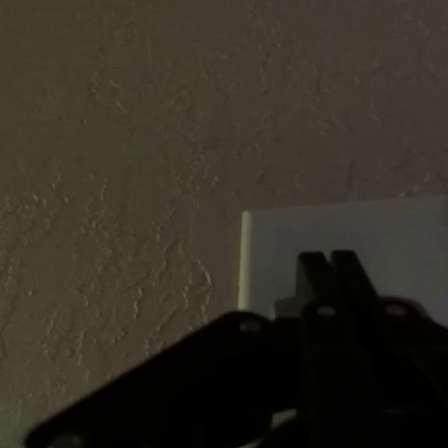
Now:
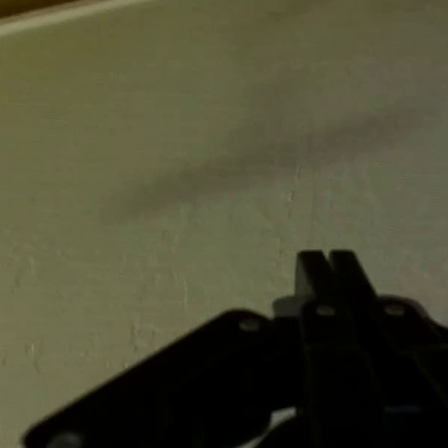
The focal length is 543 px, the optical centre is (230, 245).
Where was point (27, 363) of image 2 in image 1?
out of view
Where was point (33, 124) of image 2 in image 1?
out of view
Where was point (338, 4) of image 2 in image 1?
out of view
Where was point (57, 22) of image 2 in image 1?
out of view
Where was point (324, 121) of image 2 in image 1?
out of view
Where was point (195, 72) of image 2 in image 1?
out of view
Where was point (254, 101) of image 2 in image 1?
out of view
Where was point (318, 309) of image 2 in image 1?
on the gripper
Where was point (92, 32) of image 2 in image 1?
out of view
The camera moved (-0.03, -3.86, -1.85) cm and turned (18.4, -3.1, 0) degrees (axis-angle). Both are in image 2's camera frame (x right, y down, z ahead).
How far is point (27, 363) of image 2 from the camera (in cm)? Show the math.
In image 1: out of view, so can't triangulate
Depth by eye ≈ 32.5 cm
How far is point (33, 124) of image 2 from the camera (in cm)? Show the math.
In image 1: out of view, so can't triangulate
Depth by eye ≈ 67.9 cm
